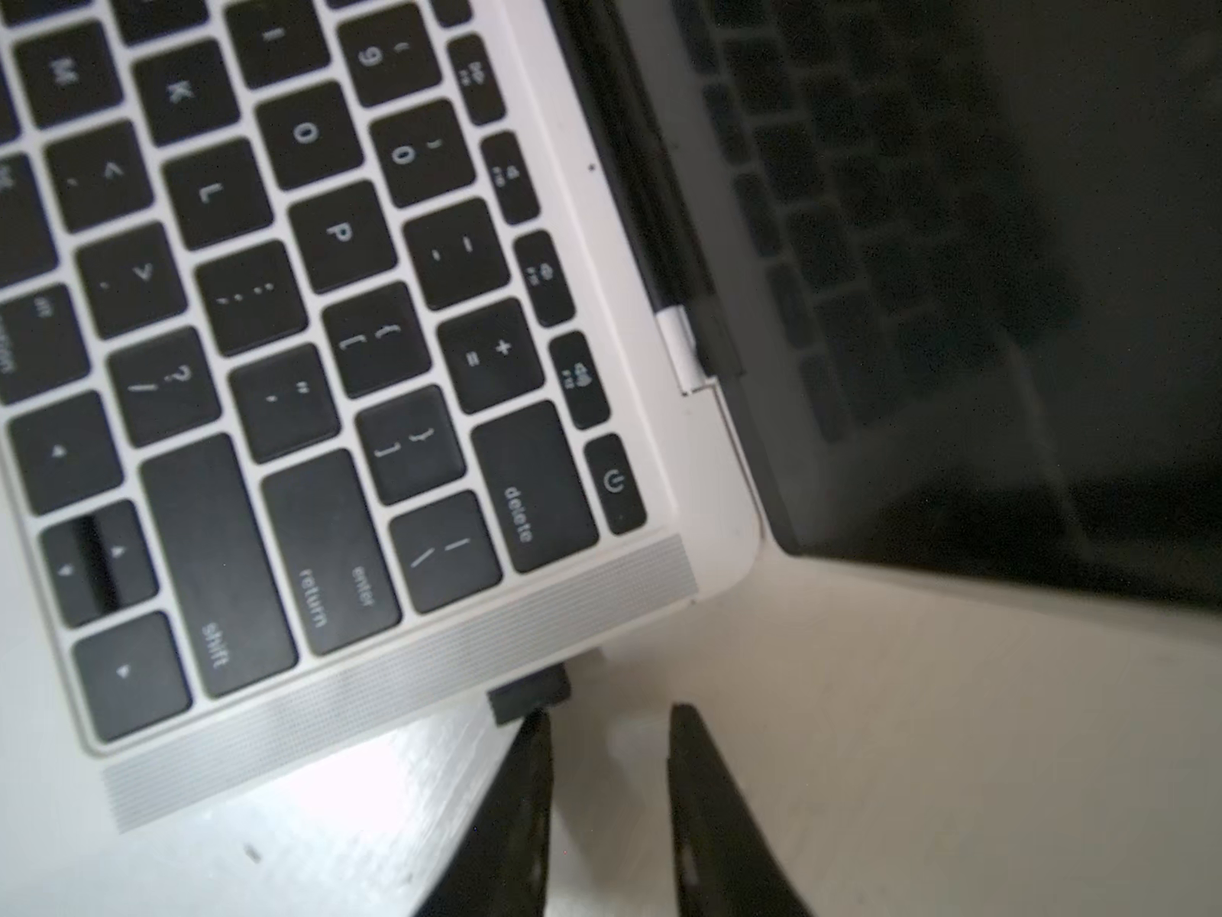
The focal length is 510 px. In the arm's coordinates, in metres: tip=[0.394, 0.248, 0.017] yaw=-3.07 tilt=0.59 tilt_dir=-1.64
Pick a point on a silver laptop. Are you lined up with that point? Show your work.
Silver laptop: at (386, 326)
Spot straight below the gripper: (597, 741)
Error right in the picture ≈ -0.040 m
Error up in the picture ≈ 0.071 m
Picture right, in the arm's axes = (cos(yaw), sin(yaw)) = (cos(-3.07), sin(-3.07)) = (-0.997, -0.072)
Picture up, in the arm's axes = (-sin(yaw), cos(yaw)) = (0.072, -0.997)
Move = error right · picture right + error up · picture up = -0.040 · (-0.997, -0.072) + 0.071 · (0.072, -0.997) = (0.045, -0.068) m
Target = tip + move = (0.394, 0.248) + (0.045, -0.068) = (0.439, 0.180) m
Distance to move = √(0.045² + (-0.068)²) = 0.082 m
Lined up (within 0.02 m)? 0.082 ≥ 0.02, so no
